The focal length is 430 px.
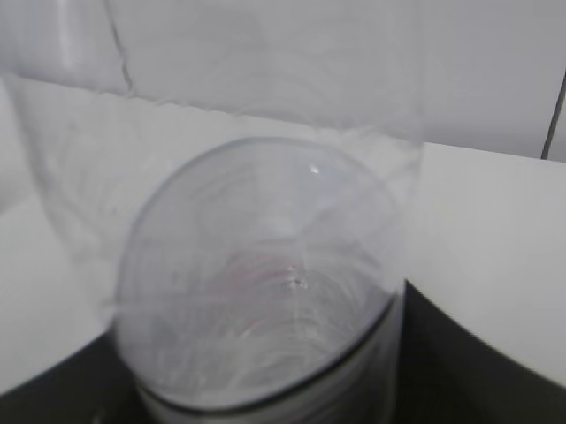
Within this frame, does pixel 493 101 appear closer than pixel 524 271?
No

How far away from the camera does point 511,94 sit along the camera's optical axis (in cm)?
31.3

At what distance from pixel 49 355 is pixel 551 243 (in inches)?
10.93

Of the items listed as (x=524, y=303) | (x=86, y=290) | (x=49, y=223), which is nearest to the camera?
(x=524, y=303)

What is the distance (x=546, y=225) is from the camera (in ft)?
0.846

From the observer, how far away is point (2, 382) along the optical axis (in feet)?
0.705

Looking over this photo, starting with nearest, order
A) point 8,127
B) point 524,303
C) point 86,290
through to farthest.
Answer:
point 524,303
point 86,290
point 8,127

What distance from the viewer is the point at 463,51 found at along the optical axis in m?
0.312

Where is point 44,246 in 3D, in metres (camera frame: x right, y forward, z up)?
(-0.163, 0.297, -0.035)

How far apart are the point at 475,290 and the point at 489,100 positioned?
161 mm

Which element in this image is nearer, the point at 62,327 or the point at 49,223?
the point at 62,327

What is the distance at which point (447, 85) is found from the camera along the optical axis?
0.330 meters

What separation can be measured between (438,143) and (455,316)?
7.09 inches

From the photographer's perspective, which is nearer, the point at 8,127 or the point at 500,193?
the point at 500,193

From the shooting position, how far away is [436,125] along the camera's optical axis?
13.81 inches

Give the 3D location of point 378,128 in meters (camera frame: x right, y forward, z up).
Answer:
(0.076, 0.354, 0.055)

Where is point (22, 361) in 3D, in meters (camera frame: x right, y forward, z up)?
(-0.134, 0.224, -0.085)

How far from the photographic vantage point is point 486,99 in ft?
1.058

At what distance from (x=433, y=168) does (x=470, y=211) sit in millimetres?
53

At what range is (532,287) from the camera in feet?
0.735

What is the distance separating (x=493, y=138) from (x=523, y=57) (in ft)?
0.206

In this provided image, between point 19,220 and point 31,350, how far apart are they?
5.19 inches

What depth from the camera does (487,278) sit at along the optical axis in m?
0.232
